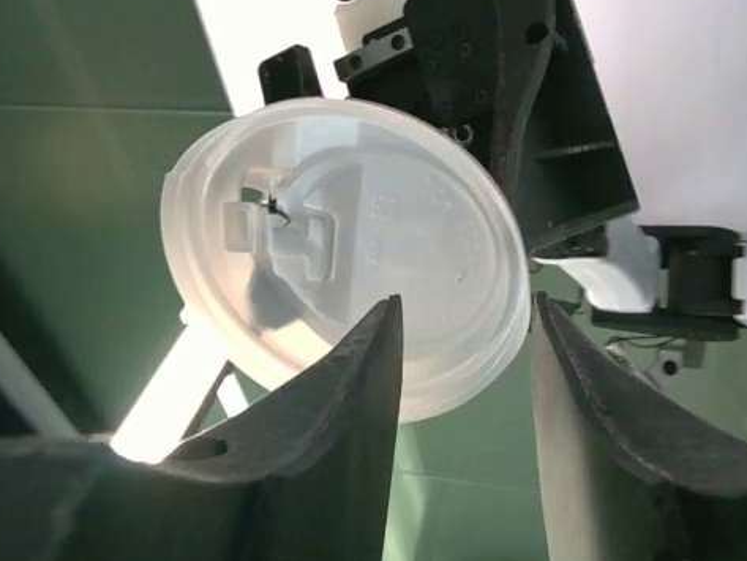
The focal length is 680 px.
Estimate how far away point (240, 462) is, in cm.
6.5
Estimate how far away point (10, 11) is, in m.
1.109
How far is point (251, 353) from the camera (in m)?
0.176
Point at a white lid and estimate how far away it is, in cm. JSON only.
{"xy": [395, 223], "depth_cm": 17.6}
